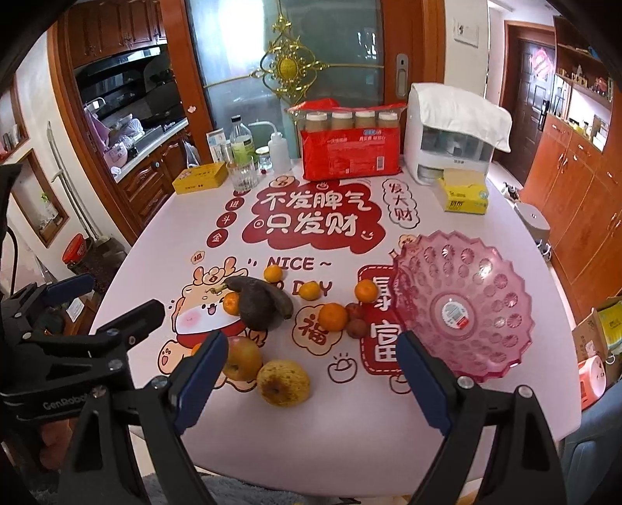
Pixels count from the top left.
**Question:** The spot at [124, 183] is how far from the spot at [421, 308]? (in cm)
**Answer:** Approximately 161.0 cm

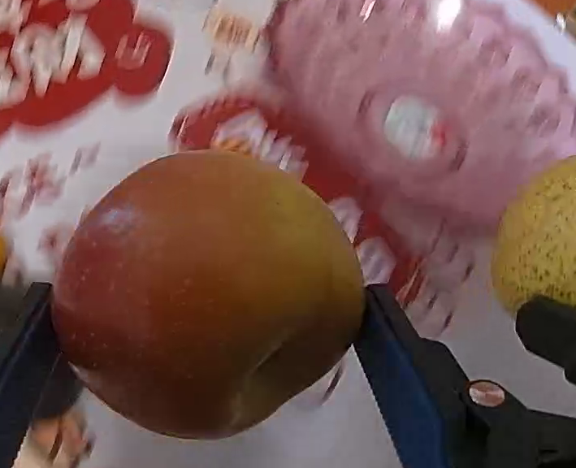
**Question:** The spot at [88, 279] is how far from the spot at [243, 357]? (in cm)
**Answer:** Approximately 3.1 cm

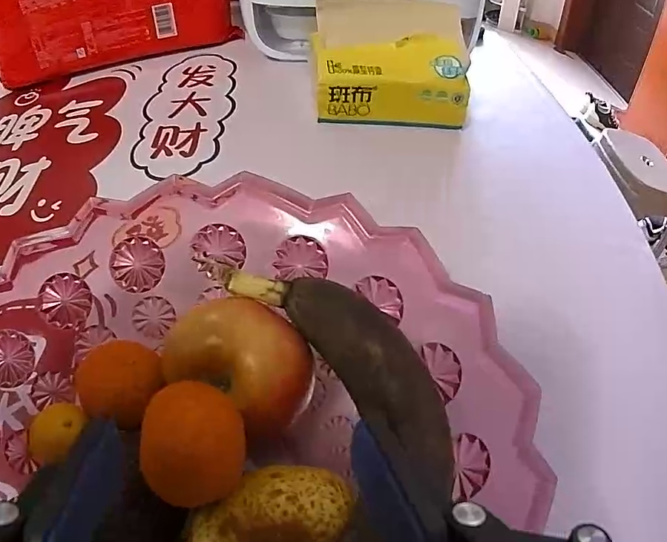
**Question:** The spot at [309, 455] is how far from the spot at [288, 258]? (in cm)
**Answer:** Approximately 9.6 cm

